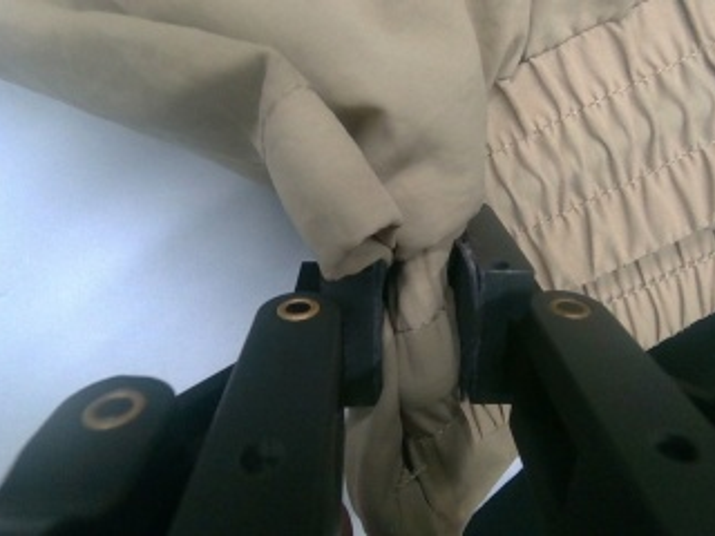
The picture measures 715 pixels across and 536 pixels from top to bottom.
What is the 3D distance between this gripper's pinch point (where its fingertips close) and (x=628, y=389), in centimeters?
5.7

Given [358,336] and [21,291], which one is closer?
[358,336]

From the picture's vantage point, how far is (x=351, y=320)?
8.0cm

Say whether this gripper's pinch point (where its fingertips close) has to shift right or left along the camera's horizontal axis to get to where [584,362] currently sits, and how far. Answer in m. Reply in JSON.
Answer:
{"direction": "right", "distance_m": 0.021}

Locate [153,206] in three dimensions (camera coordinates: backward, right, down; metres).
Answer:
(-0.124, -0.051, -0.015)

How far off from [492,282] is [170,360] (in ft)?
0.276

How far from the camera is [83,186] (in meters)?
0.123

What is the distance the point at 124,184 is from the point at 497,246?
9.3cm

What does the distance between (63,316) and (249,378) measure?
0.081m

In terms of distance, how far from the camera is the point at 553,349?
0.069 meters

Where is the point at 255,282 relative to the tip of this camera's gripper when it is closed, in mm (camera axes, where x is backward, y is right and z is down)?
(-13, -35, 8)

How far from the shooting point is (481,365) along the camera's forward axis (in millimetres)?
84

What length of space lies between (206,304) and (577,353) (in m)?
0.090

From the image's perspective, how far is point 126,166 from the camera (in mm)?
124

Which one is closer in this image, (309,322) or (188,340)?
(309,322)

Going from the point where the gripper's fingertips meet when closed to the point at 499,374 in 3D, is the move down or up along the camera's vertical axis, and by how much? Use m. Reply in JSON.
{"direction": "down", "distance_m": 0.023}

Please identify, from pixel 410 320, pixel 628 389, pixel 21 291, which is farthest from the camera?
pixel 21 291

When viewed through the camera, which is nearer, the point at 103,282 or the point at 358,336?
the point at 358,336

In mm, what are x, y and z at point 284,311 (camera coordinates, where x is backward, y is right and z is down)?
(-79, -12, 7)

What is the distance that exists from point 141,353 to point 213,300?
2.1 centimetres

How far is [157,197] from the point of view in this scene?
12.4 cm

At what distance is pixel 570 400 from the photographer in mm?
62

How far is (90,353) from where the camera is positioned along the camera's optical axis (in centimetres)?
12.2

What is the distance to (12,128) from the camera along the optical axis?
0.399ft

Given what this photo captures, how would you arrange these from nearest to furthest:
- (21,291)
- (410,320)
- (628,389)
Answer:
(628,389) → (410,320) → (21,291)

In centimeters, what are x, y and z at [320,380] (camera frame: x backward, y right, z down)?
(-6.4, -0.5, 1.5)

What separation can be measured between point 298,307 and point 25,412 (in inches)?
3.41
